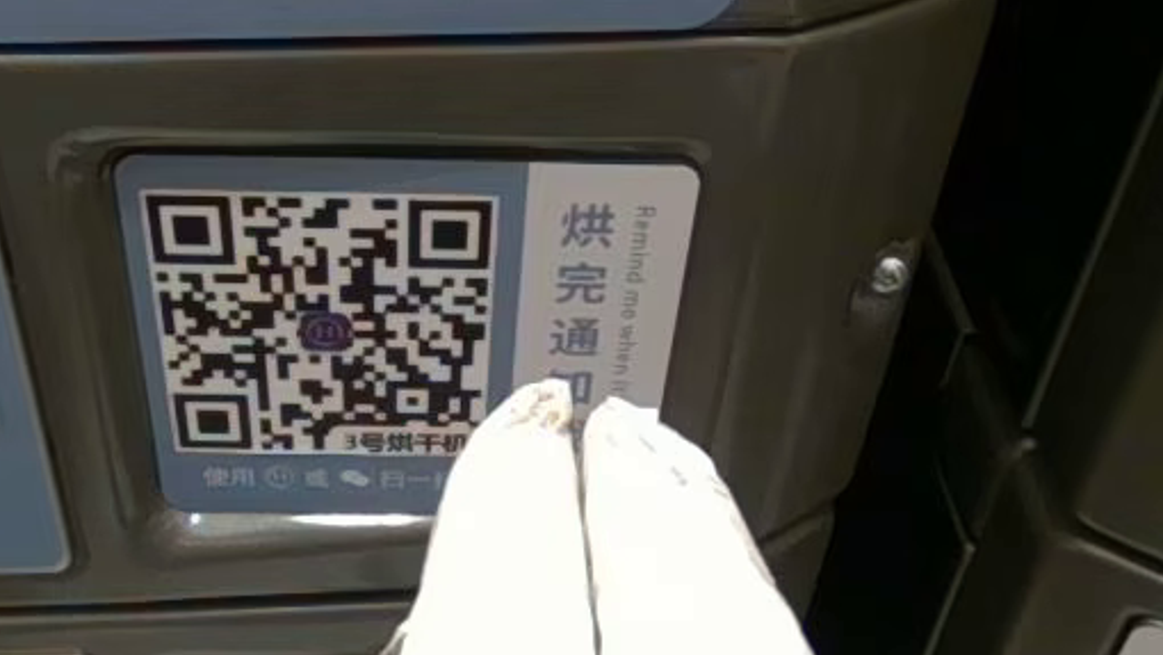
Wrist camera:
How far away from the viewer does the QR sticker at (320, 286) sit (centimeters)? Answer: Approximately 26.6 cm.
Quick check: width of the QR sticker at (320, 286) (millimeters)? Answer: Approximately 60 mm.
